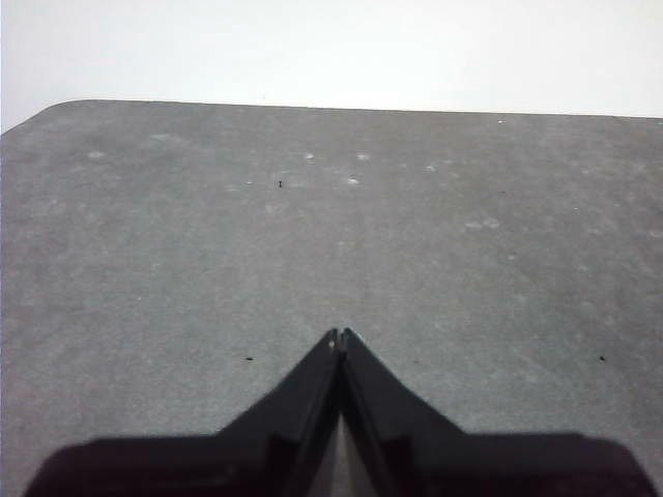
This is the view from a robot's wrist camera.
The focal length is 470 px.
Q1. I'm trying to figure out if the point at <210, 181> or the point at <237, 381> is closer to the camera. Which?
A1. The point at <237, 381>.

Q2. Tell me if the point at <409, 57> is farther away than the point at <42, 447>.
A2. Yes.

Q3. Depth estimate for the point at <636, 144>, please.
A3. About 64.5 centimeters.

Q4. How far is the point at <89, 75> from me, looking through this camera?
A4. About 68.9 centimeters.

Q5. Estimate the camera's range to the point at <265, 429>.
A5. About 8.0 centimeters.

Q6. Let me check the distance from the point at <42, 447> to the point at <237, 381>.
A6. About 9.8 centimeters.

